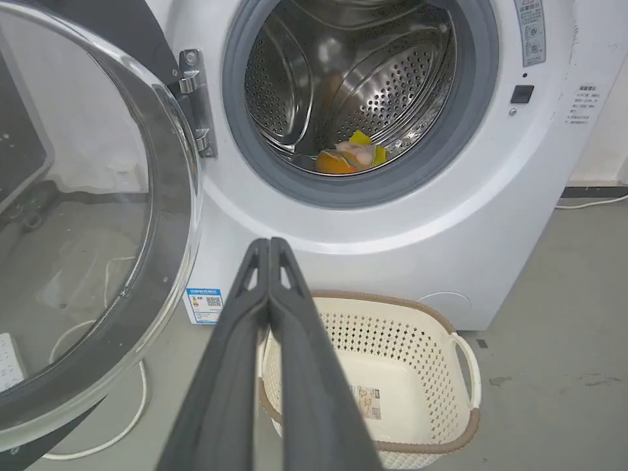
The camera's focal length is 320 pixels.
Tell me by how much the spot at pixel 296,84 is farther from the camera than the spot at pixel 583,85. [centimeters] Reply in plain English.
Around 35.6 cm deeper.
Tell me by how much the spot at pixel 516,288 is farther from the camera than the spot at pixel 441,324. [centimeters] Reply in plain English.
Around 26.9 cm deeper.
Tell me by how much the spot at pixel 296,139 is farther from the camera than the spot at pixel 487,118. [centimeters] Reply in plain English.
Around 39.7 cm deeper.
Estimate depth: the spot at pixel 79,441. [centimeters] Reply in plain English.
Around 50.3 cm.
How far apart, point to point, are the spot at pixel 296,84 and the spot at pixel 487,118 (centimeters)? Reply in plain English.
Estimated: 45.8 cm.
